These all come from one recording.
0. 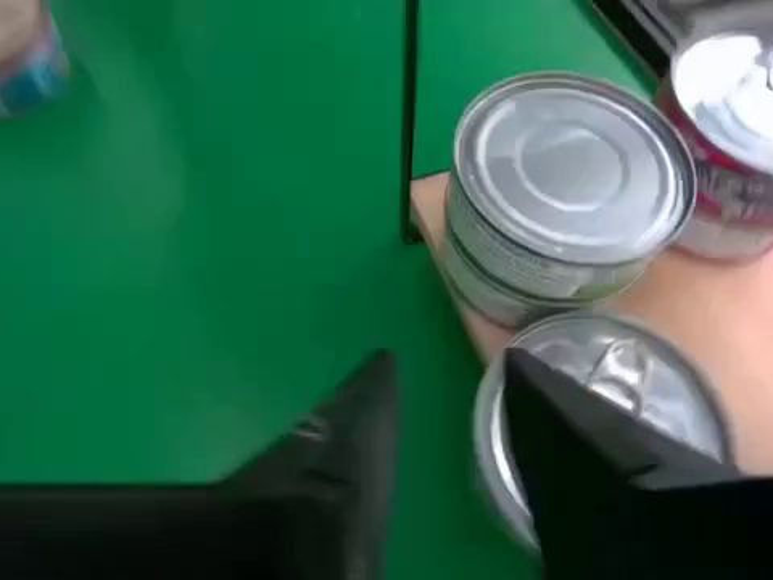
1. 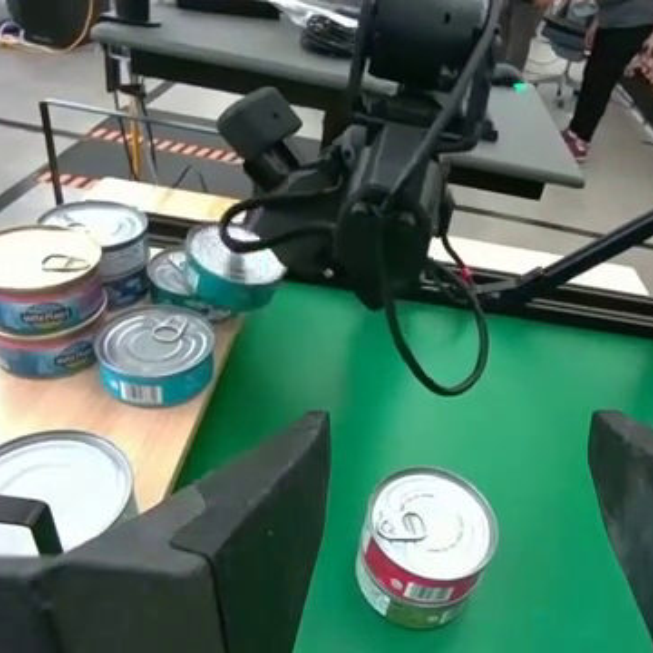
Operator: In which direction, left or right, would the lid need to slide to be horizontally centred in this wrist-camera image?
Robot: right
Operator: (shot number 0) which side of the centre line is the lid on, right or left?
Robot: right
